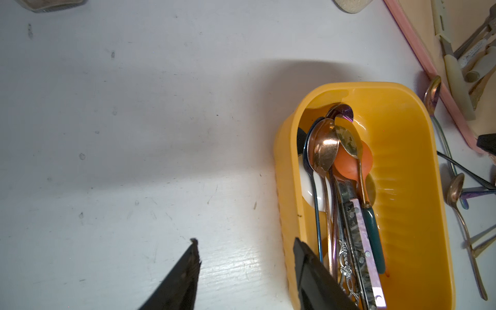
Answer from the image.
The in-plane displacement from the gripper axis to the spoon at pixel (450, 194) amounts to 12.4 in right and 3.4 in down.
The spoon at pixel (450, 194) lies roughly 14.1 in from the fingertips.
